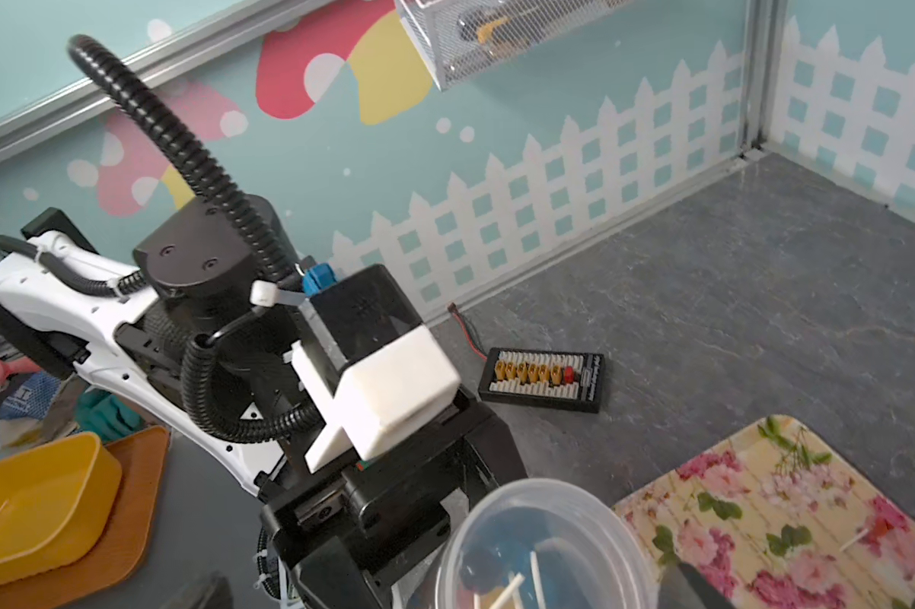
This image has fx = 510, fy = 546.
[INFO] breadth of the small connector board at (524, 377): 3 in
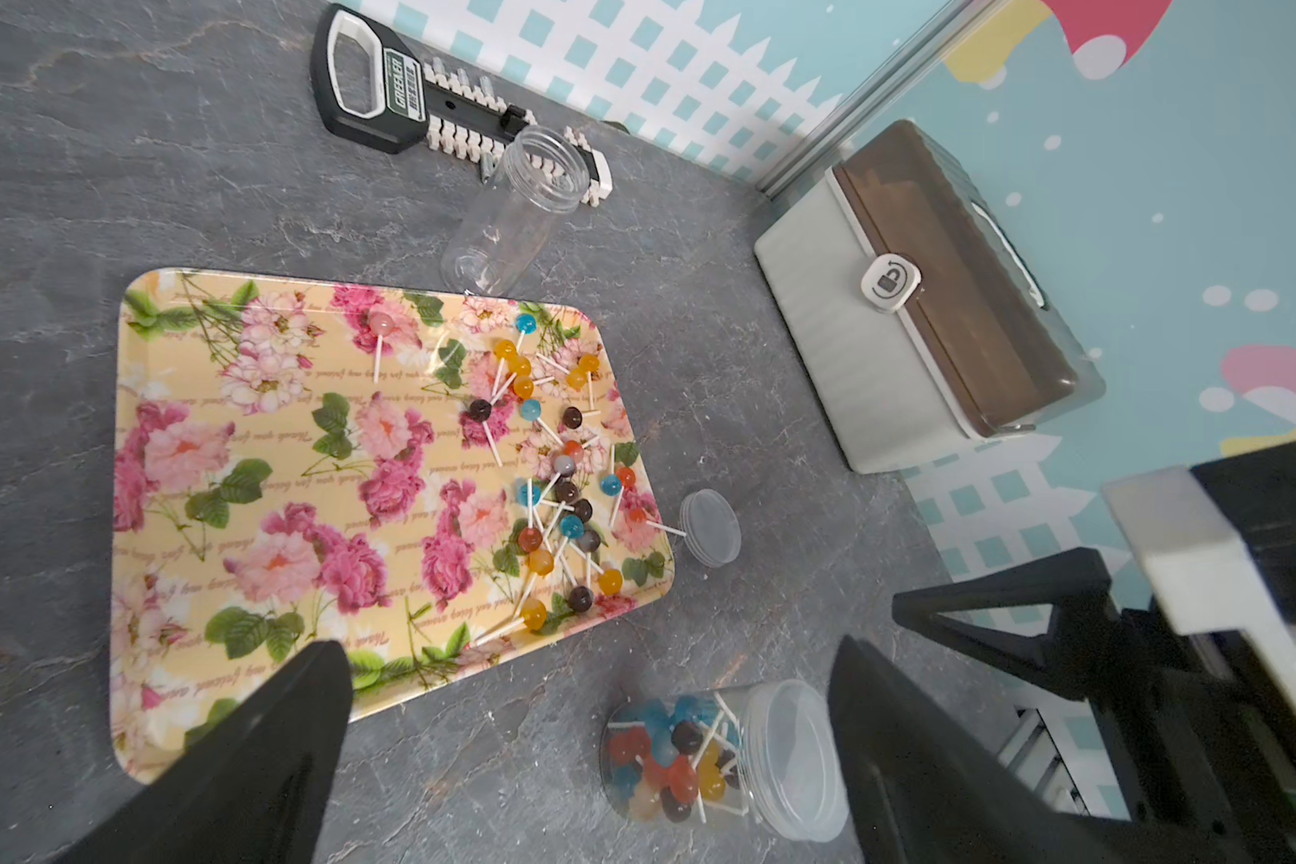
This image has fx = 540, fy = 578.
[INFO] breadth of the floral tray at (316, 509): 12 in
